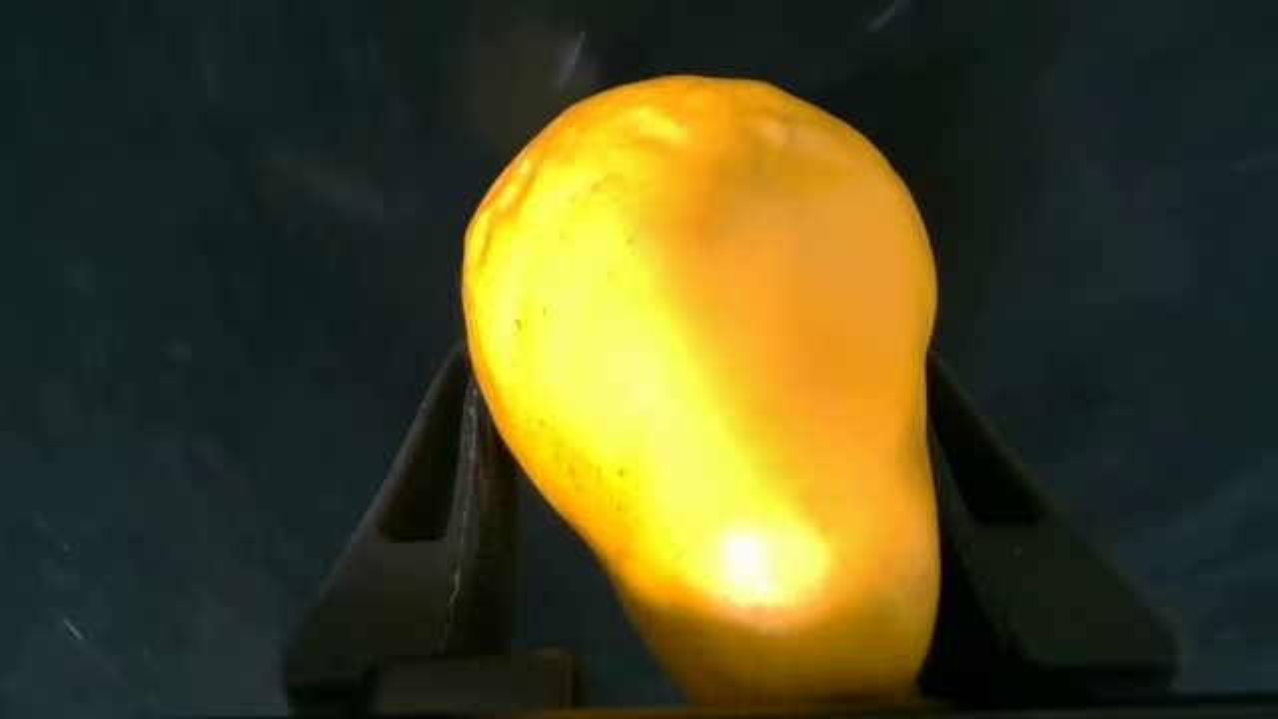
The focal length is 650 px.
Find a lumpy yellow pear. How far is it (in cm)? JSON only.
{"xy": [699, 276], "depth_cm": 7.1}
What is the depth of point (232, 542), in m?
0.169
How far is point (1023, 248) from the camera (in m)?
0.152
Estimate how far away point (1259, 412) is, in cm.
18.0
